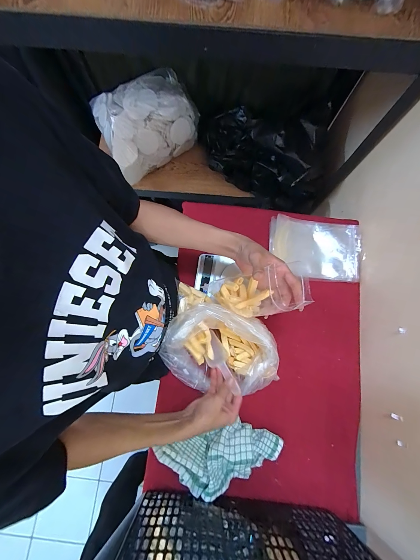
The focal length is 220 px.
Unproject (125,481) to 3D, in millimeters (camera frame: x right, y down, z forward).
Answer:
(-422, 1007, 1116)

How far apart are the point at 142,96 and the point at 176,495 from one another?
3.487 ft

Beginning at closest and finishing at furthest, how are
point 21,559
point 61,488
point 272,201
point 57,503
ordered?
point 61,488, point 272,201, point 21,559, point 57,503

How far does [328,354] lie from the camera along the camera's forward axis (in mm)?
596

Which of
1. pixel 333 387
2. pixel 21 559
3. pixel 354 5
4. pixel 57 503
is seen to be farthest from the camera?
pixel 57 503

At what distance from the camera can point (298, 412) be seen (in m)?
0.581

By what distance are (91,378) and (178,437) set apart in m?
0.222

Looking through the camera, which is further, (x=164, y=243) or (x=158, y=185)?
(x=158, y=185)

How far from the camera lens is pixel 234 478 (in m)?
0.516

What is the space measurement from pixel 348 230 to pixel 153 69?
2.546ft

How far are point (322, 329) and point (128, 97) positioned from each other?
35.22 inches

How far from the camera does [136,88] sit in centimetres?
69.3

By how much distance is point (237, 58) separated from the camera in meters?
0.435

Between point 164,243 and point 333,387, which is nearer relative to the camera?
point 164,243

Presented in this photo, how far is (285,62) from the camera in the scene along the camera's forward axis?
1.381 feet

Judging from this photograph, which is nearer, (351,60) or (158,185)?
(351,60)

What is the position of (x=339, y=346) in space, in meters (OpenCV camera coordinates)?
(0.342, 0.177, 0.590)

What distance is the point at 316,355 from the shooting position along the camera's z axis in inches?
23.83

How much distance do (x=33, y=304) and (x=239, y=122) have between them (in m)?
0.885

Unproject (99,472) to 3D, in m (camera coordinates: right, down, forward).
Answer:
(-0.652, 1.140, 1.322)

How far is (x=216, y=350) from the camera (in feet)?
1.723

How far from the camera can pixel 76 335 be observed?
0.839ft

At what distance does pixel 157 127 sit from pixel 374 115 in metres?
0.672
